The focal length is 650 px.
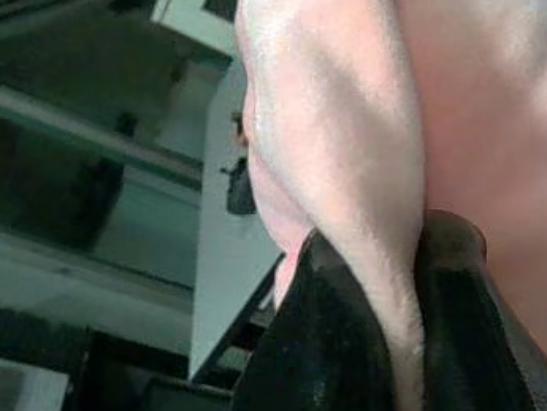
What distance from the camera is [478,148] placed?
0.348 ft

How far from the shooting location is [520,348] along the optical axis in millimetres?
63

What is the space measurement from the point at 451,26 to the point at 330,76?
0.033 metres

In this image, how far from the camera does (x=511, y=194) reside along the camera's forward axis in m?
0.105

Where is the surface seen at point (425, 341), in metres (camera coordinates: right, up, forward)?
(0.016, -0.014, 0.067)

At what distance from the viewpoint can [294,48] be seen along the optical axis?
9.4 cm

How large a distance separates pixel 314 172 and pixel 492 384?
0.032m

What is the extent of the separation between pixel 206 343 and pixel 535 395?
90.1 cm

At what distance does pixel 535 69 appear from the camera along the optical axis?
110 mm

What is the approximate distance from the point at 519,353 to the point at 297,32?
56mm

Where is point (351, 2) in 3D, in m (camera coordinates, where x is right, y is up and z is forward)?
(0.012, 0.030, 0.095)

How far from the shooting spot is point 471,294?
6.7 cm

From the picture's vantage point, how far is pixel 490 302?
0.218 ft

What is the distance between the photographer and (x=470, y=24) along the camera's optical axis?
0.109 metres

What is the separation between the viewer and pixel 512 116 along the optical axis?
0.108 m

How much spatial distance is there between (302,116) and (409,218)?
2.0 cm

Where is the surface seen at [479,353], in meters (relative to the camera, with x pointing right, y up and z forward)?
(0.020, -0.014, 0.062)
